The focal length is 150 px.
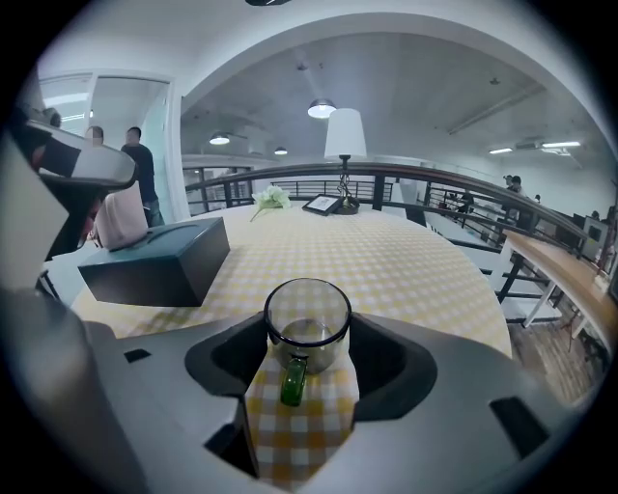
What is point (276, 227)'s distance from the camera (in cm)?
39.1

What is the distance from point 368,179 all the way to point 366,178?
8.6 cm

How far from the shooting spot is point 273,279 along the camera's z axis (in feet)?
0.605

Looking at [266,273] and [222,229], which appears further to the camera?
[222,229]

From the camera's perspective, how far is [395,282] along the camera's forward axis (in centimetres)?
17.5

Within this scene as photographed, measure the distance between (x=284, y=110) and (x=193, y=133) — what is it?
2.601m

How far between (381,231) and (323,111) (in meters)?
2.659

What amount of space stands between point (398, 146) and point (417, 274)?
5.617 meters

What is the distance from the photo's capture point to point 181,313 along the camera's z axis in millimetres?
120

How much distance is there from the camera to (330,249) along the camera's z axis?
0.267 metres

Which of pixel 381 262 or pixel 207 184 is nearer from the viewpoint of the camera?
pixel 381 262

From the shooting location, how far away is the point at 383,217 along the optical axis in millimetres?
501

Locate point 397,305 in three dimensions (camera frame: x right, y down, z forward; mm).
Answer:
(95, 67, 139)

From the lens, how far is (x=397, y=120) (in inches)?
124.38

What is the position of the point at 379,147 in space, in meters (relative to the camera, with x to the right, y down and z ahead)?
(2.314, -3.280, 4.114)

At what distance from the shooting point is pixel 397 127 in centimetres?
336.2

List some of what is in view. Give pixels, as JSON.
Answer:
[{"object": "small glass cup", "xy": [306, 323]}]

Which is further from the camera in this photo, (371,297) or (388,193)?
(388,193)
